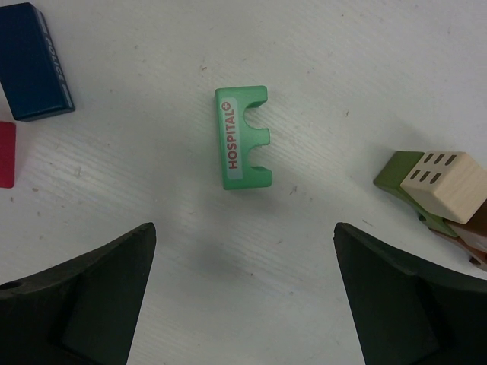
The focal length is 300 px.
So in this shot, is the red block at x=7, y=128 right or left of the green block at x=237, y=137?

left

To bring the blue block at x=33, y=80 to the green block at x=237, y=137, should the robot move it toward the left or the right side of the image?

right

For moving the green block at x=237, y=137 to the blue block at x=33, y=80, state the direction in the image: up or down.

up

